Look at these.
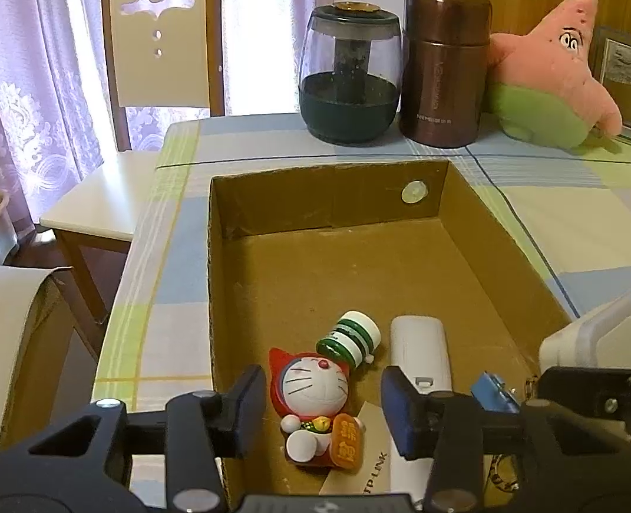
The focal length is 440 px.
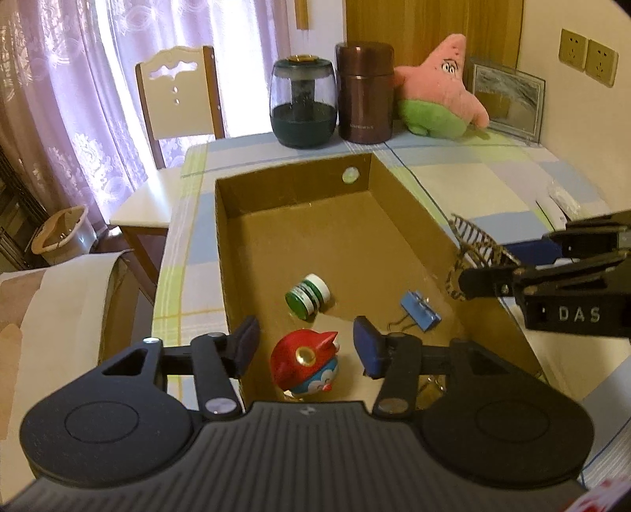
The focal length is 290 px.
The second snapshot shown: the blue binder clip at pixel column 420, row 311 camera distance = 0.262 metres
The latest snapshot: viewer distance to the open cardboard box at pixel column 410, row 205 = 0.317 metres
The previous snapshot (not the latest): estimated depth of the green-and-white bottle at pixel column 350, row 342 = 0.267 metres
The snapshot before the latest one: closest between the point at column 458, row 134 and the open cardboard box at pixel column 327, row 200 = the open cardboard box at pixel column 327, row 200
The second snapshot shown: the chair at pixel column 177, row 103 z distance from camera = 0.982 metres
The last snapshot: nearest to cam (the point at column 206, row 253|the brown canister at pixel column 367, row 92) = the point at column 206, row 253
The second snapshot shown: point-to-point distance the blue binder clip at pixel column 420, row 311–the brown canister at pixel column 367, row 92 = 0.388 metres
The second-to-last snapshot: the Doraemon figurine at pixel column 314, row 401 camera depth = 0.224 metres
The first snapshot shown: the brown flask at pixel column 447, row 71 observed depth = 0.470 metres
